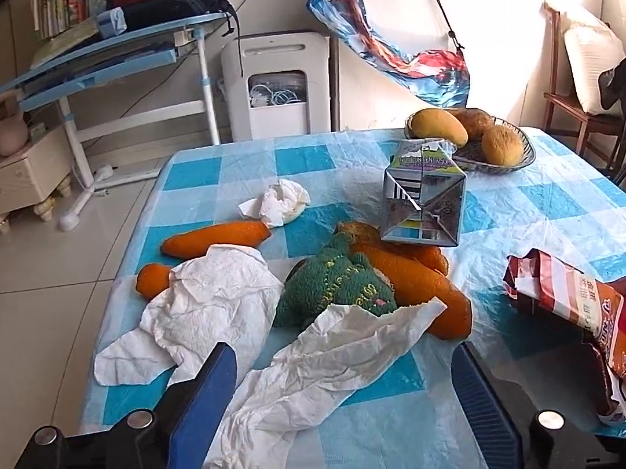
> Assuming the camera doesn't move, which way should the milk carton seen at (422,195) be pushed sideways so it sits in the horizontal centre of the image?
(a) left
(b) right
a
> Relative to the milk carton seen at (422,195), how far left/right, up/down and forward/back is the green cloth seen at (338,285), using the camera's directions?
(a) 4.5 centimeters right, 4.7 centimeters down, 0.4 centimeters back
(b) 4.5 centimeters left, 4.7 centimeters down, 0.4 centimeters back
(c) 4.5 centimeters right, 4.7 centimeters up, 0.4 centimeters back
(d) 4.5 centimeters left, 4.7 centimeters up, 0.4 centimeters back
b
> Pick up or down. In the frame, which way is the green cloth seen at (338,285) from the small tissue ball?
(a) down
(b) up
a
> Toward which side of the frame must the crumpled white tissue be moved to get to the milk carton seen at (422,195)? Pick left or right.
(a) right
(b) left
a
